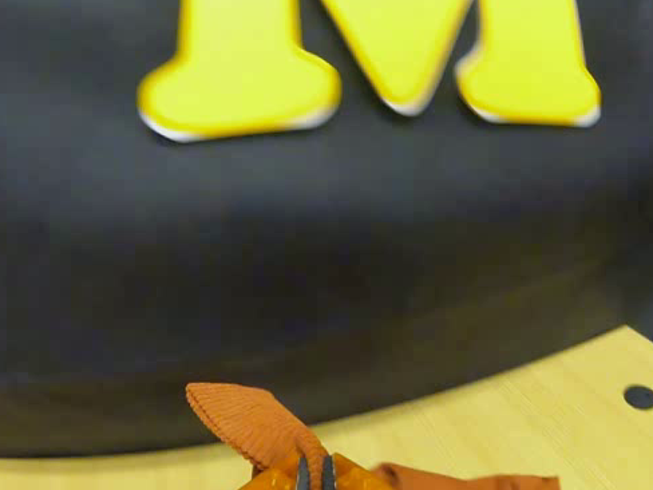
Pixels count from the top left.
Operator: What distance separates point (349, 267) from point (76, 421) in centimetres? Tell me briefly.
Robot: About 27.8 cm, straight-line.
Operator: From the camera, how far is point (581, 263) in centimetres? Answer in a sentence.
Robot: Point (581, 263) sits about 36.4 cm away.
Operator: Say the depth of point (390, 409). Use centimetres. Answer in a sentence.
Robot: Its depth is about 43.1 cm.
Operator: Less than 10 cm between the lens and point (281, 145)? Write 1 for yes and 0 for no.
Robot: 0
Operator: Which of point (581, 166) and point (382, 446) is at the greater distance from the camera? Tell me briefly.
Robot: point (382, 446)
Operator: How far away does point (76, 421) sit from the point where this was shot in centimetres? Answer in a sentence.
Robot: Point (76, 421) sits about 29.6 cm away.
